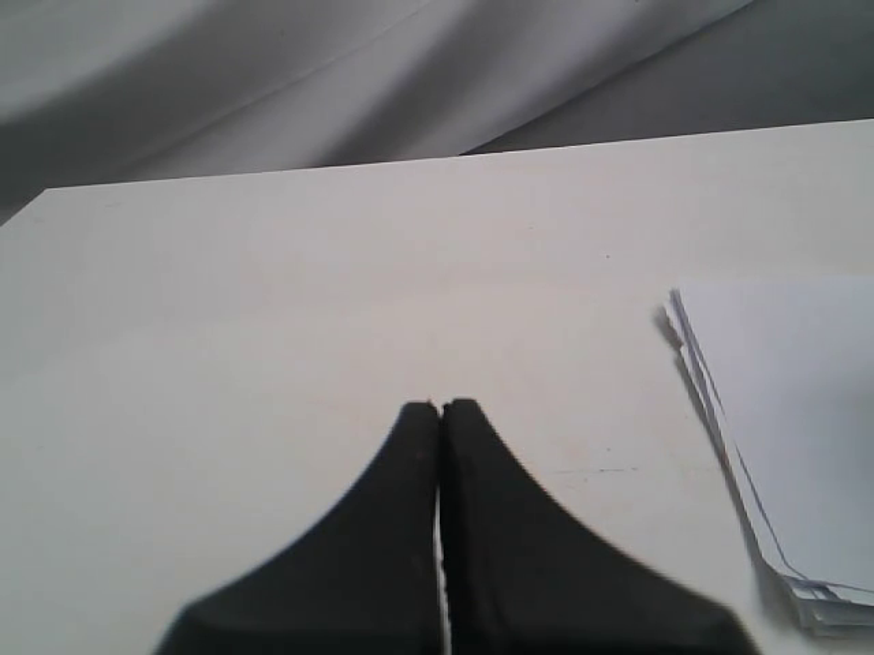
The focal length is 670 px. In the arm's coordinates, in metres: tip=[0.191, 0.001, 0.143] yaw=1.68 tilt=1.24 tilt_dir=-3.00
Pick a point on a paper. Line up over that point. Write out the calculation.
Paper: pixel (792, 411)
Spot straight below the gripper: below the picture
Offset right in the picture ≈ 0.162 m
Offset up in the picture ≈ 0.152 m
Picture right, in the arm's axes = (cos(yaw), sin(yaw)) = (cos(1.68), sin(1.68)) = (-0.109, 0.994)
Picture up, in the arm's axes = (-sin(yaw), cos(yaw)) = (-0.994, -0.109)
Move = offset right × picture right + offset up × picture up = 0.162 × (-0.109, 0.994) + 0.152 × (-0.994, -0.109) = (-0.169, 0.144) m
New position = tip + move = (0.191, 0.001) + (-0.169, 0.144) = (0.022, 0.145) m
Length of the move = √((-0.169)² + 0.144²) = 0.222 m
Already lined up (within 0.02 m)? 0.222 ≥ 0.02, so no
